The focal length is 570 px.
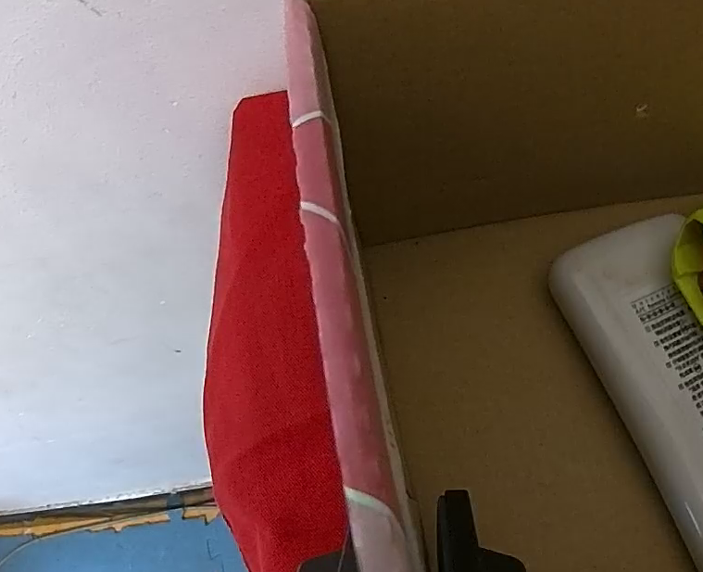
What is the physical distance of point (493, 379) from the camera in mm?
165

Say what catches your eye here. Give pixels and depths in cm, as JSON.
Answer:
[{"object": "open cardboard box", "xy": [605, 111], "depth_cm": 15.2}]

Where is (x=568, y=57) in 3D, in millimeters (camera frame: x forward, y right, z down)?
(136, 56, -62)

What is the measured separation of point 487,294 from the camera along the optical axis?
178 mm

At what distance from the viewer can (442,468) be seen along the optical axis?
154 mm

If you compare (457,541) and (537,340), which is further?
(537,340)

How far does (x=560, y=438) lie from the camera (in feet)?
0.499

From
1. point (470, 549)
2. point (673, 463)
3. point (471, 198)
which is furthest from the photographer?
point (471, 198)

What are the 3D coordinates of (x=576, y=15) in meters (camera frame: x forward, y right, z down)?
(0.125, 0.054, -0.070)

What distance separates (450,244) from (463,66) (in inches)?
2.64

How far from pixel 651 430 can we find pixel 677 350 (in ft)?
0.079

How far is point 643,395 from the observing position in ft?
0.453

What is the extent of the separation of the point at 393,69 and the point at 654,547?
0.483 feet

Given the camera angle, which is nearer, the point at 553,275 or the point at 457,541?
the point at 457,541

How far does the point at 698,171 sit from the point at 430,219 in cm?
9.9

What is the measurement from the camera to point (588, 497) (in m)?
0.143

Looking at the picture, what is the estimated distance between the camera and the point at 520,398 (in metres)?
0.160

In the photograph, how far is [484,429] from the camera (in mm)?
158
